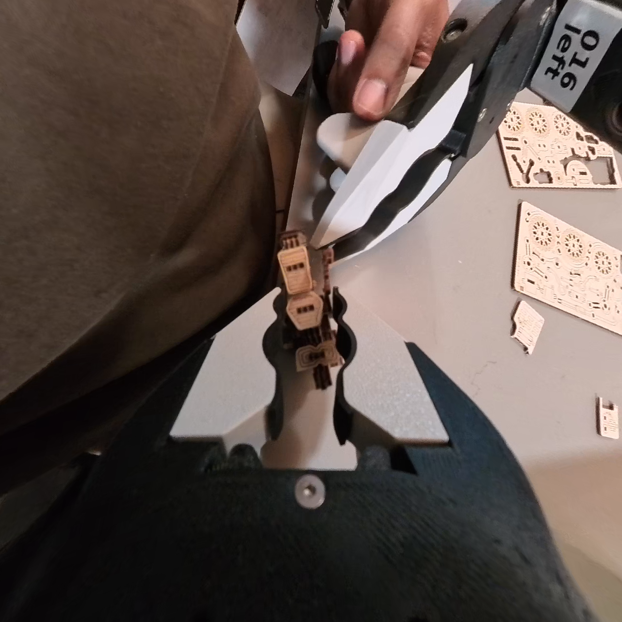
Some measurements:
the assembly at 303,311 range from camera	13.5 cm
the point at 321,15 depth	18.0 cm
estimated depth of the point at 116,198	6.9 cm
the point at 435,265 distance from lens	20.8 cm
depth to the point at 123,272	7.5 cm
d(the assembly at 303,311, the point at 321,15)	21.0 cm
